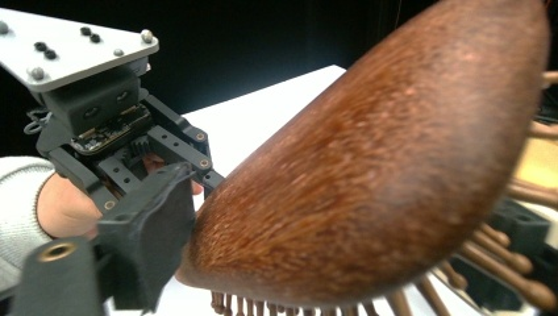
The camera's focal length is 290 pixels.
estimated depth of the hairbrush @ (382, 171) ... 40 mm
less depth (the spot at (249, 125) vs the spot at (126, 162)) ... the spot at (126, 162)
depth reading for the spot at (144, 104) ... 190 mm
